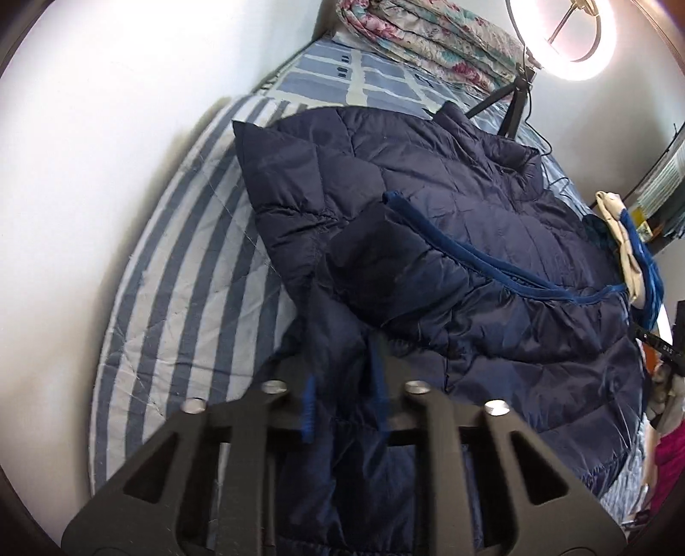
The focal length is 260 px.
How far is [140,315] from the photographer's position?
0.357ft

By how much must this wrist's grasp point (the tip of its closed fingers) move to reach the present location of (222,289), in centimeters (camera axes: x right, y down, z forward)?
(-6.4, -2.5, 0.2)

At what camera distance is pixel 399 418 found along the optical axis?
65mm

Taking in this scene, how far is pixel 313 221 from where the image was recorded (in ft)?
0.506

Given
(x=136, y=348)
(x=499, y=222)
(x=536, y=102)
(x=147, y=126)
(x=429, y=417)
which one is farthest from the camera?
(x=536, y=102)

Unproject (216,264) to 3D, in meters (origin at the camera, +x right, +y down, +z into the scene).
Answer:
(-0.071, -0.004, 0.139)

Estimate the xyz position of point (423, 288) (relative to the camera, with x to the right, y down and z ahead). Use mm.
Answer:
(40, 9, 126)

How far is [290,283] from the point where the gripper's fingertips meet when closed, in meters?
0.040

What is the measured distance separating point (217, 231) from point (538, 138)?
126.8 cm

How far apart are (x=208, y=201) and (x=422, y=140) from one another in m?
0.220

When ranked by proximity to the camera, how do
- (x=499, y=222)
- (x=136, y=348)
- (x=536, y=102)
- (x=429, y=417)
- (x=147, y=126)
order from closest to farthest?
(x=429, y=417)
(x=136, y=348)
(x=147, y=126)
(x=499, y=222)
(x=536, y=102)

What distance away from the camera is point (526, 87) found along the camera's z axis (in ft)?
0.855

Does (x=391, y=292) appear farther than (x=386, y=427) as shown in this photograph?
Yes

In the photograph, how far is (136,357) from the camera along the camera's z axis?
0.319 ft

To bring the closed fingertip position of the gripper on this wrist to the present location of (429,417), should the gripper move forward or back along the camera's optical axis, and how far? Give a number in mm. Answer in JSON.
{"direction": "back", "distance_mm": 70}

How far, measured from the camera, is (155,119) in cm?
14.2

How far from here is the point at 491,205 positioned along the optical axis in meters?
0.230

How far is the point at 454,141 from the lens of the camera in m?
0.272

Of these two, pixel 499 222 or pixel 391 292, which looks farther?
pixel 499 222

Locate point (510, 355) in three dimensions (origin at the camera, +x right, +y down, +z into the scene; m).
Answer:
(0.113, 0.057, 0.145)

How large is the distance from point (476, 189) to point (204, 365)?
280mm

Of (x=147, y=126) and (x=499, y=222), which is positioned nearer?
(x=147, y=126)

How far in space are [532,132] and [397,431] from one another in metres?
1.276

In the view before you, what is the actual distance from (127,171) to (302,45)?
621 mm

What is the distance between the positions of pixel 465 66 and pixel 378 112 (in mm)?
784

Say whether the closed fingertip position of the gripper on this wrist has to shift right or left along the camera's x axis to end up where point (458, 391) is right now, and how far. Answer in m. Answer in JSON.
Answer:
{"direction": "right", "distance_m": 0.067}

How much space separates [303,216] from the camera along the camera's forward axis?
15.4cm
